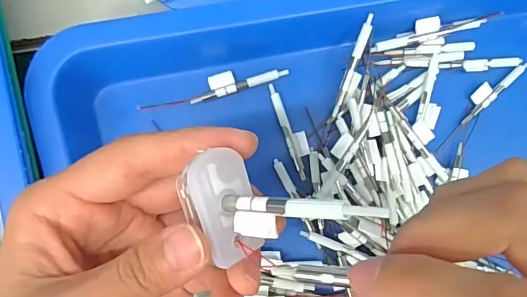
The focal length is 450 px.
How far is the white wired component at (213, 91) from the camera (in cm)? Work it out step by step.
Opposite edges: (139, 110), (288, 69)
Physical span ≈ 9.0 cm
Span in pixels = √((288 - 139)² + (110 - 69)²) = 155 px
Depth = focal length × physical span / span in pixels = 450 × 9.0 / 155 = 26.1 cm
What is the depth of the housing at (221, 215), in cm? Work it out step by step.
Opposite edges: (196, 155), (253, 252)
Physical span ≈ 3.7 cm
Span in pixels = √((253 - 196)² + (252 - 155)²) = 113 px
Depth = focal length × physical span / span in pixels = 450 × 3.7 / 113 = 14.7 cm
